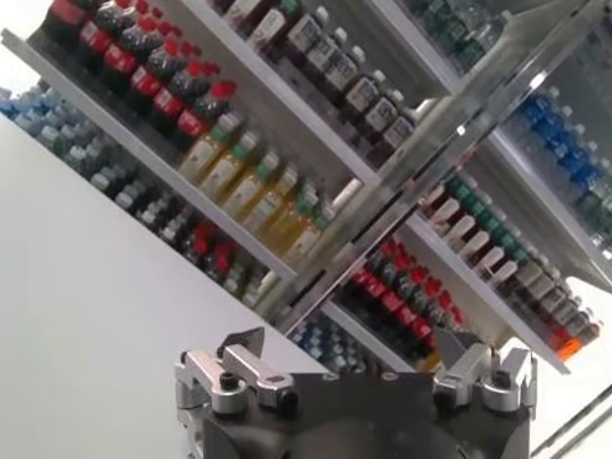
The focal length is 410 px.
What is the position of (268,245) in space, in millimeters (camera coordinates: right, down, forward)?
(-103, 44, 1168)

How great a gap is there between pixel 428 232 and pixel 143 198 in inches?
32.66

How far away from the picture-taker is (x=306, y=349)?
4.116ft

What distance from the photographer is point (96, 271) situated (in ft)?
1.422

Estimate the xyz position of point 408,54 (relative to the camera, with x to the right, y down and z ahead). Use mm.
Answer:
(297, -505, 1179)

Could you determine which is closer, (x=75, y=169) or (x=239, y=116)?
(x=75, y=169)

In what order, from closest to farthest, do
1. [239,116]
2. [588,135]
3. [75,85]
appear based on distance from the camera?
1. [75,85]
2. [239,116]
3. [588,135]

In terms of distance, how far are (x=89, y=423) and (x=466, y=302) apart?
5.235 feet

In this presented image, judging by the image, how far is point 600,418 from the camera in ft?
6.841

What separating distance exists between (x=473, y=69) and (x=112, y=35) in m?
0.930

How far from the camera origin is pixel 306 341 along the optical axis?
129.5cm

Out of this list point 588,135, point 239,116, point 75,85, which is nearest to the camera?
point 75,85

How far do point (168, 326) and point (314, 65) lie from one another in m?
0.842

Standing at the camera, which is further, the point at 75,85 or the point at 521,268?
the point at 521,268

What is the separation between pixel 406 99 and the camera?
4.212ft

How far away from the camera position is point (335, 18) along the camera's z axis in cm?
128.7

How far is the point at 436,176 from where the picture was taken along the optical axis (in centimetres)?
100.8

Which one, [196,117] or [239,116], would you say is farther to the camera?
[239,116]

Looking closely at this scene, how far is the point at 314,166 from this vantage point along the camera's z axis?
144.8 cm

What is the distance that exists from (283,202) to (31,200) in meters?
0.740

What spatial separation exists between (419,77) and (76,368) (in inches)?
46.10

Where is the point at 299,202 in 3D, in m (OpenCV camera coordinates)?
(-0.015, -0.074, 1.150)

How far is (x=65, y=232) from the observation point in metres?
0.445
